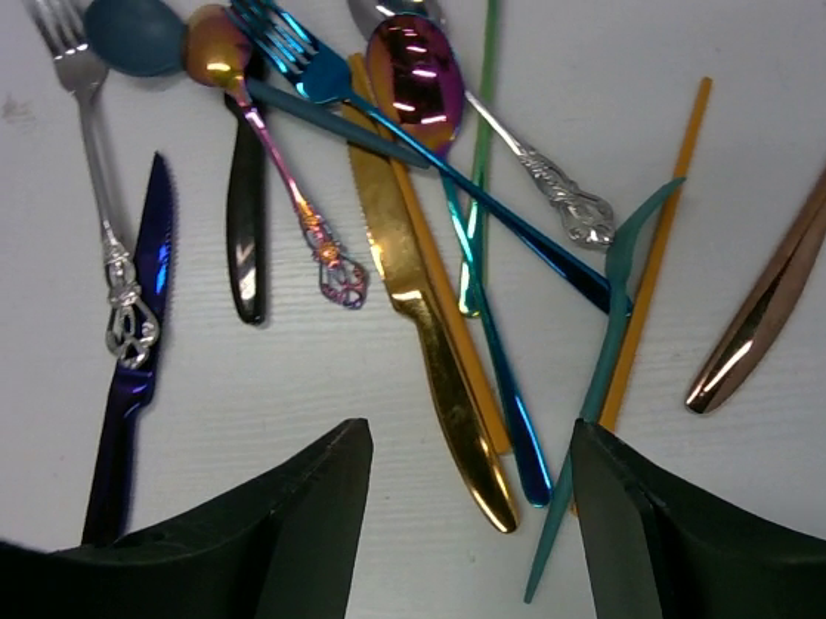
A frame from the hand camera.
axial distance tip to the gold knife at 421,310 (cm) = 9.0
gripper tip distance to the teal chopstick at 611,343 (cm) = 10.1
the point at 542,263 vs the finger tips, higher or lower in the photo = higher
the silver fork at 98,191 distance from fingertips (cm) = 22.5
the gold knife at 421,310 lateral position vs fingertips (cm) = 2.0 left
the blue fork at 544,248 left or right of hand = right
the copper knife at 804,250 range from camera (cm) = 22.6
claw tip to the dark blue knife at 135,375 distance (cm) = 18.3
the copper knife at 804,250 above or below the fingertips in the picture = above
